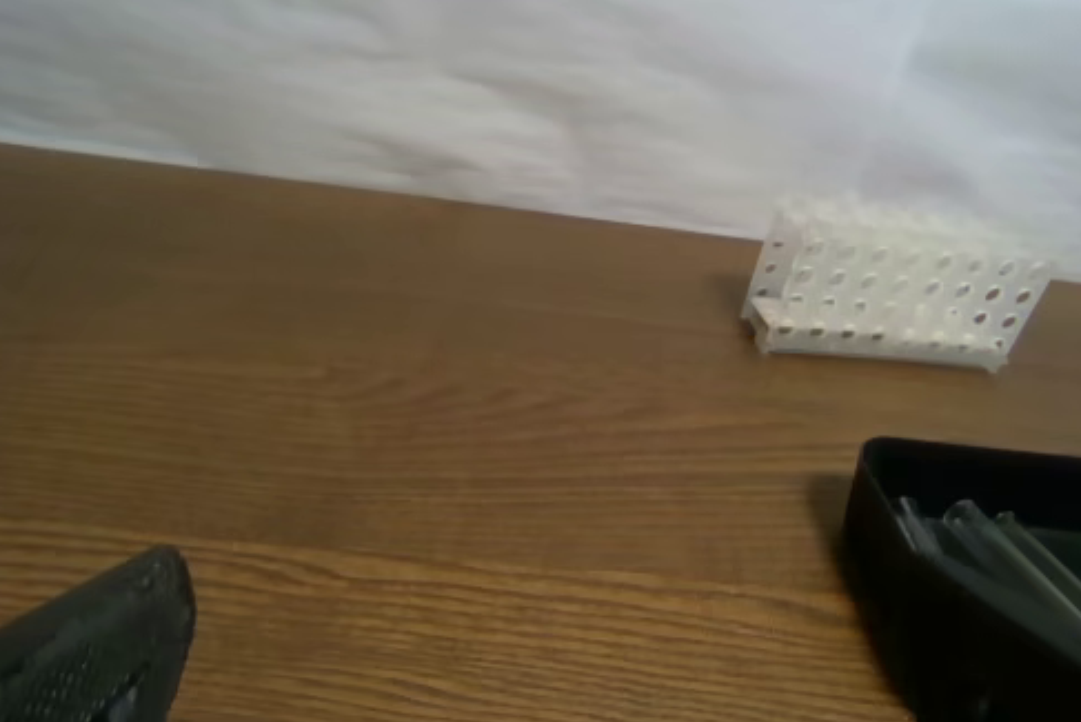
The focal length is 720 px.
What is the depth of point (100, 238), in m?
0.498
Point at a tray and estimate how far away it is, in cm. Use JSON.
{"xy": [886, 527], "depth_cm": 30.7}
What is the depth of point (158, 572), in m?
0.091
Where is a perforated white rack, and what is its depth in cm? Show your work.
Location: (897, 292)
Opposite edges: (756, 273), (1039, 297)
Size in pixels = √((1039 − 756)² + (297 − 273)²) = 284 px
Real size ≈ 18.1 cm
Depth = focal length × real size / size in pixels = 720 × 18.1 / 284 = 45.9 cm
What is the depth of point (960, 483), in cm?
35.1
